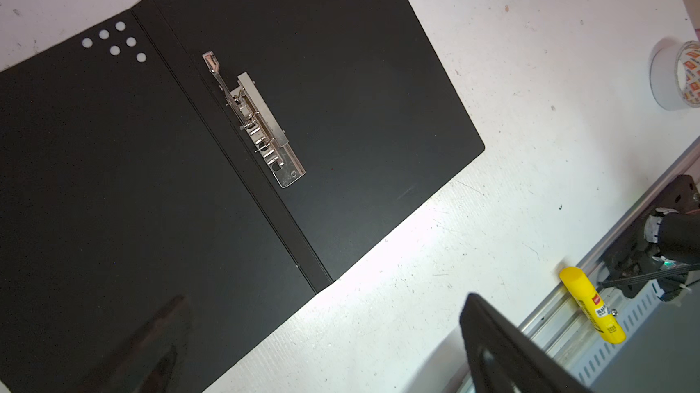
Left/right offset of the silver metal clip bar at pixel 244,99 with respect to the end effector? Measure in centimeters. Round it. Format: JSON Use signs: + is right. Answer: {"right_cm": -7}
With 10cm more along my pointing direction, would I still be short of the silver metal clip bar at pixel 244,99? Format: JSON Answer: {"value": true}
